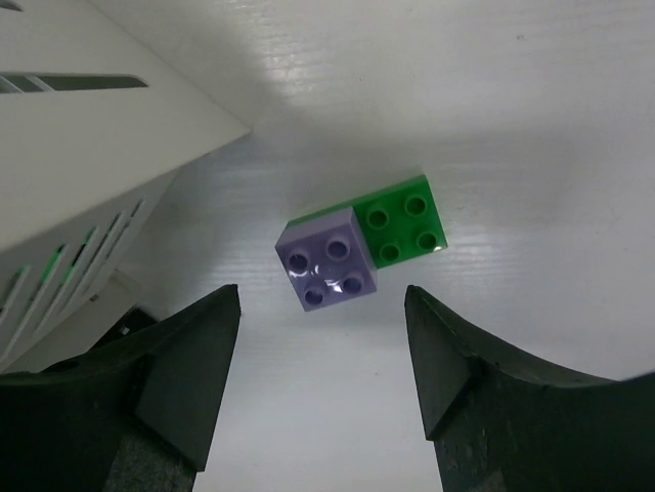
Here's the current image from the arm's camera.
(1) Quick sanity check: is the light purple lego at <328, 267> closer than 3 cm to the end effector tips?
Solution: Yes.
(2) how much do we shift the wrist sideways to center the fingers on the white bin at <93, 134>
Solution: Best guess: 5.1 cm to the left.
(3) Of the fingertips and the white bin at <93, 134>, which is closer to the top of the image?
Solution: The white bin at <93, 134> is closer to the top edge than the fingertips.
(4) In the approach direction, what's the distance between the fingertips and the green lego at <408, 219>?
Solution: 3.1 cm.
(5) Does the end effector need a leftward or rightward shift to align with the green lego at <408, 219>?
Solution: From what I can see, right.
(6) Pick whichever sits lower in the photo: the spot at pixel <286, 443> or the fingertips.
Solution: The spot at pixel <286, 443> is lower in the photo.
